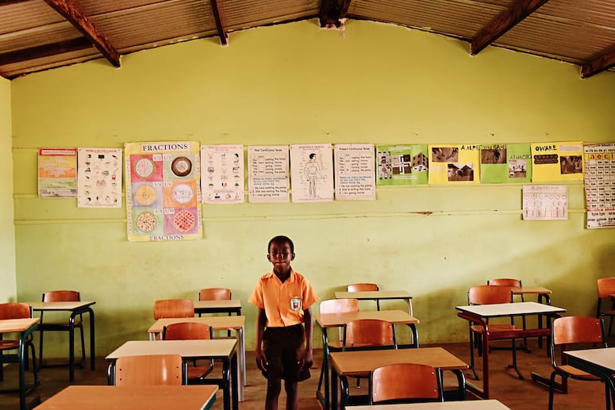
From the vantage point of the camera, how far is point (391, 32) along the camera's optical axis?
670 centimetres

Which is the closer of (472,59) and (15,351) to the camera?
(15,351)

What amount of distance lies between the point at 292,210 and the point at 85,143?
8.36 feet

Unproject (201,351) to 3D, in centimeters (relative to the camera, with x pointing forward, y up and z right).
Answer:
(350, -96, -70)

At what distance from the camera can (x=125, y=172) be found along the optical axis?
6.37 m

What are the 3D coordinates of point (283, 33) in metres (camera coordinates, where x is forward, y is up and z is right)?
(6.61, 2.09, -0.29)

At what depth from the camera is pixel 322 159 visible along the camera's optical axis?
6505 mm

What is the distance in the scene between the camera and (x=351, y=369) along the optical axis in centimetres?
303

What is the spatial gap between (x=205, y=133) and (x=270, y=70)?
43.5 inches

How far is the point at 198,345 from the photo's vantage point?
3.68 meters

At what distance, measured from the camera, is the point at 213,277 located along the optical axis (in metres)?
6.41

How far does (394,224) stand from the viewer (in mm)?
6554

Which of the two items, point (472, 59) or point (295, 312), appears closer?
point (295, 312)

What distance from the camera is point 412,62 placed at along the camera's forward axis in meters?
6.68

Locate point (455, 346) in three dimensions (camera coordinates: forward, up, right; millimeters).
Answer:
(6350, -1720, 1797)

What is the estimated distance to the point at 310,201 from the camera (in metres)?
6.48

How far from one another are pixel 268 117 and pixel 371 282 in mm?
2381

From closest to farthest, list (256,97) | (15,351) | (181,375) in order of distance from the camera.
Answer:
1. (181,375)
2. (15,351)
3. (256,97)

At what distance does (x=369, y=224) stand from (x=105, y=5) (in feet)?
12.0

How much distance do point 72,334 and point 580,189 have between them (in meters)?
6.14

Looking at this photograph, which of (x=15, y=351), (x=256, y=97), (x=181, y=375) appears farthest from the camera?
(x=256, y=97)

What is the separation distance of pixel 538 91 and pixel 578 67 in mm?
607

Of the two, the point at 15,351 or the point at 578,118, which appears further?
the point at 578,118
